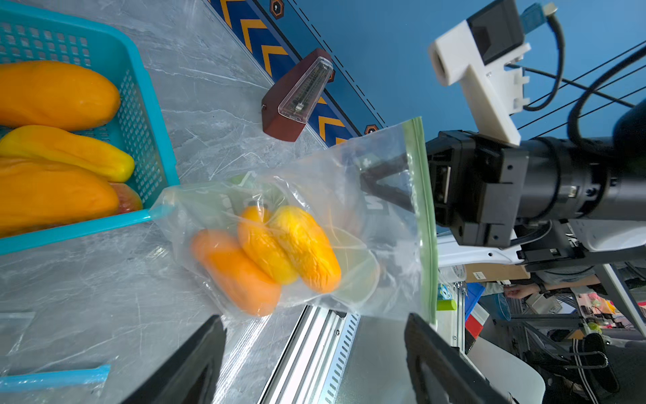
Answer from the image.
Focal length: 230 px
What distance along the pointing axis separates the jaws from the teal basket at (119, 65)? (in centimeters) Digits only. 31.1
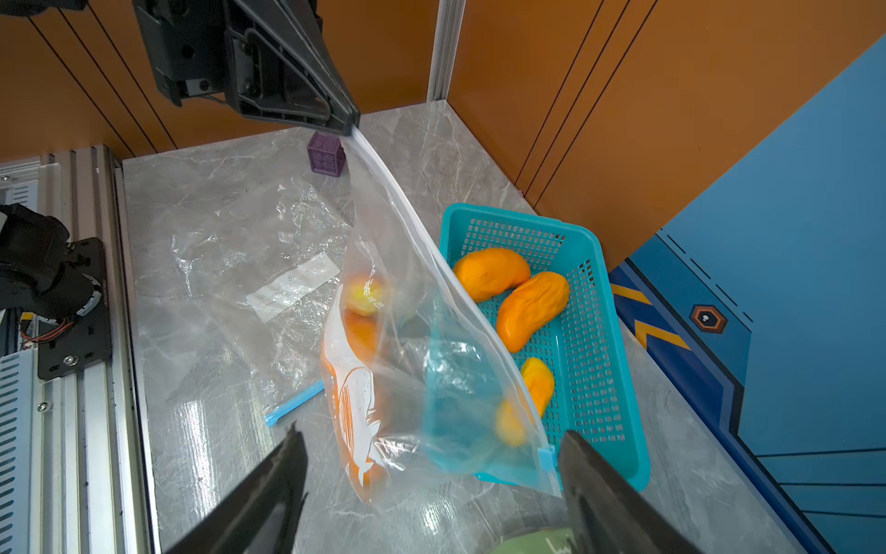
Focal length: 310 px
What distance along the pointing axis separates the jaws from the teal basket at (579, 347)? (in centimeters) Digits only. 31.9
